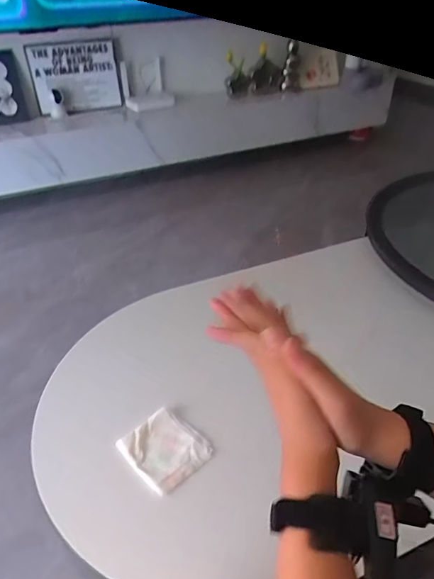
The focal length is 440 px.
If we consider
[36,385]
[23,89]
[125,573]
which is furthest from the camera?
[23,89]

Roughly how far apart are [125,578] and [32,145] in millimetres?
1579

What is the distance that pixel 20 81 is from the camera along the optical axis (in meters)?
1.658

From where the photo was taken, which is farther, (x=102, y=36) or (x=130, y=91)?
(x=130, y=91)

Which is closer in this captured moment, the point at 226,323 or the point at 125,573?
the point at 226,323

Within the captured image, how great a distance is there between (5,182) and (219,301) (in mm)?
1613

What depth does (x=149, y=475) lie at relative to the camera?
0.569 m

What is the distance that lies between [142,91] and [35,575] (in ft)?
5.323

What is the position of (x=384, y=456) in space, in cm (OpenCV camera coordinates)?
(13.2, 13.3, 34.6)

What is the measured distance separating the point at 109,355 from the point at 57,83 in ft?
4.373

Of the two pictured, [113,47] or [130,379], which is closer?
[130,379]

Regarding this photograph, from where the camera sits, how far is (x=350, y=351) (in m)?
0.811

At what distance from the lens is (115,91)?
172.5cm

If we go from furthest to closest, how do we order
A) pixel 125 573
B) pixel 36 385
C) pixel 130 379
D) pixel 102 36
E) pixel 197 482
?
pixel 102 36
pixel 36 385
pixel 130 379
pixel 197 482
pixel 125 573

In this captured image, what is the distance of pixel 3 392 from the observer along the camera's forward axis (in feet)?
3.885

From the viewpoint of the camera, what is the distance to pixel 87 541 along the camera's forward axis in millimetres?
508

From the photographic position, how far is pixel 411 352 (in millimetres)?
795

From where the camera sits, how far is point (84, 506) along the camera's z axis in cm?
54.5

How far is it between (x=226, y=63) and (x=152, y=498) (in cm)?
150.2

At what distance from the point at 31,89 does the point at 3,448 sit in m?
1.342

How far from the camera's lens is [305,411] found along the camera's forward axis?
1.069 feet

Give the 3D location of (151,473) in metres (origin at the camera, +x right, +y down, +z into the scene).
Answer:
(-0.086, 0.241, 0.571)

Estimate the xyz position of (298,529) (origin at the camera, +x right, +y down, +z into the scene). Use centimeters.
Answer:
(5.7, 17.0, 30.9)
